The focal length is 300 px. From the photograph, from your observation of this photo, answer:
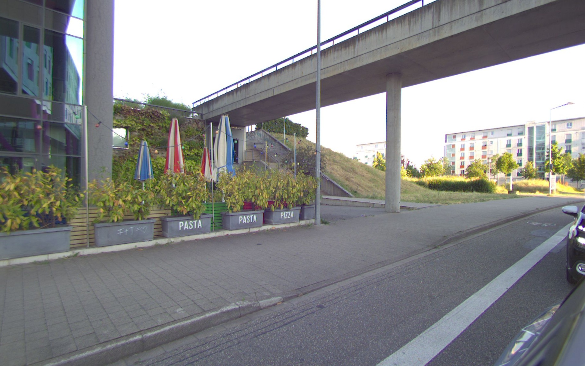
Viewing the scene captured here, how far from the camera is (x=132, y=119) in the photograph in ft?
60.2

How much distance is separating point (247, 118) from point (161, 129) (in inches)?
226

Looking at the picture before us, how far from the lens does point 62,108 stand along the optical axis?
1209cm

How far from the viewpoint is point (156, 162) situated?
19306mm

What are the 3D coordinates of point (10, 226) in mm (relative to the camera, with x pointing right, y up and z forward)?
(-4267, -691, 4643)

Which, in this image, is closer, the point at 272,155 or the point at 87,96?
the point at 87,96

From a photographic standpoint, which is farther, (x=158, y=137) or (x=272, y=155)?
(x=272, y=155)

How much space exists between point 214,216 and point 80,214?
8.65ft

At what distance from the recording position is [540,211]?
13.8 meters

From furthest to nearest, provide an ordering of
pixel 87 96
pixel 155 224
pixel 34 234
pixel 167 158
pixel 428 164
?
1. pixel 428 164
2. pixel 167 158
3. pixel 87 96
4. pixel 155 224
5. pixel 34 234

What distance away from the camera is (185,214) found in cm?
695

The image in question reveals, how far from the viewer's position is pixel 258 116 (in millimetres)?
21009

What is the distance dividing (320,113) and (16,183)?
6987 mm

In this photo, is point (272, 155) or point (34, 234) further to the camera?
point (272, 155)

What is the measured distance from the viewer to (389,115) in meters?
12.5

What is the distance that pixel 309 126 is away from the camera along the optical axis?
32187mm

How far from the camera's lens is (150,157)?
62.6ft

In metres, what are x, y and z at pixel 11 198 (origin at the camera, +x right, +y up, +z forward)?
(-4.43, -0.29, 4.84)

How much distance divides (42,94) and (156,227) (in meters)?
9.14

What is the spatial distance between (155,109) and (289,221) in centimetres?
1464

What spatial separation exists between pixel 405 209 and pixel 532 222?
13.8ft

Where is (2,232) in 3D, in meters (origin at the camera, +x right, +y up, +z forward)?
(-4.35, -0.78, 4.61)

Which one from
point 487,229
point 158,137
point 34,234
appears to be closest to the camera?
point 34,234
